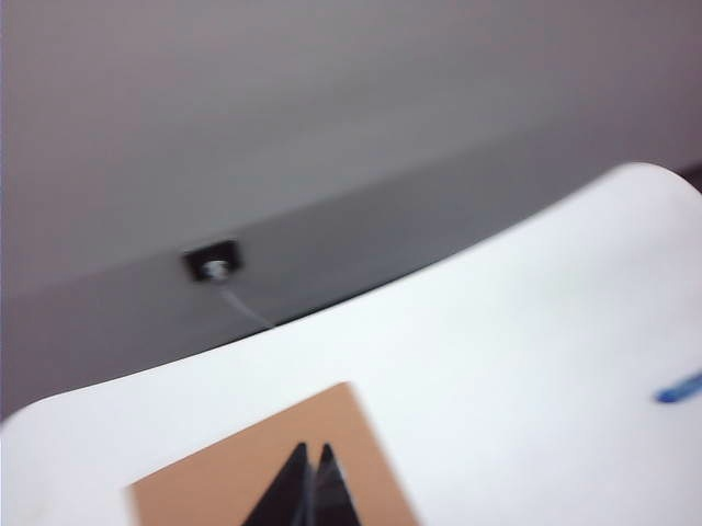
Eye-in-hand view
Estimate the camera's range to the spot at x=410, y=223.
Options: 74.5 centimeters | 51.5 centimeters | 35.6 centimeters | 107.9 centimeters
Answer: 107.9 centimeters
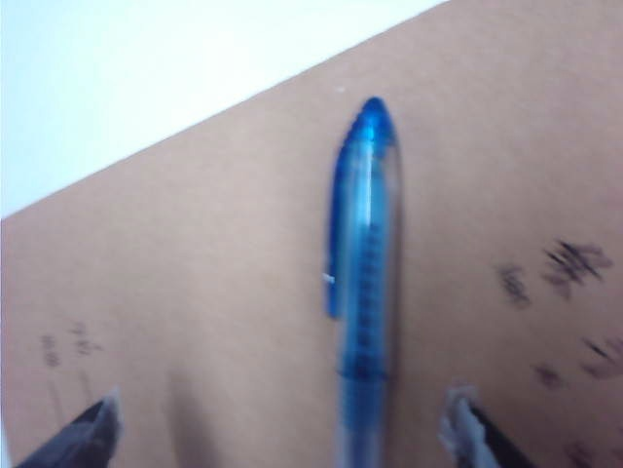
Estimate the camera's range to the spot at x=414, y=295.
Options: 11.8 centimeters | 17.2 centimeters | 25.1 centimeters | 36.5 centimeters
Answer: 11.8 centimeters
